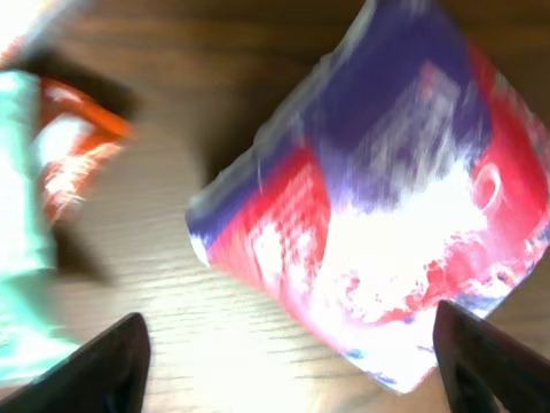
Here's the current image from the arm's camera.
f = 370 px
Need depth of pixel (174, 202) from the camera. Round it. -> 19 cm.
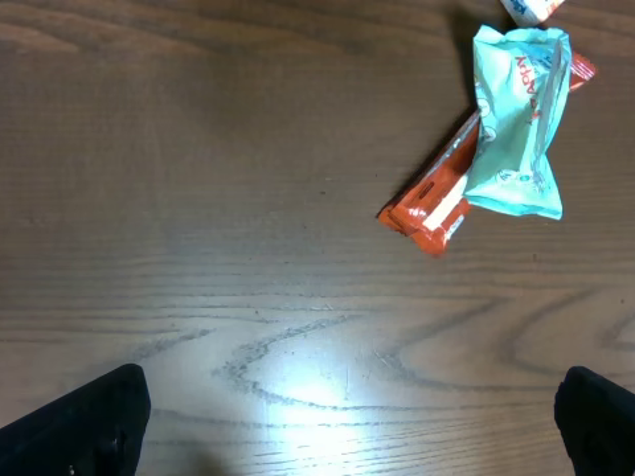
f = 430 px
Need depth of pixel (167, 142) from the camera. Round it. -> 28 cm.
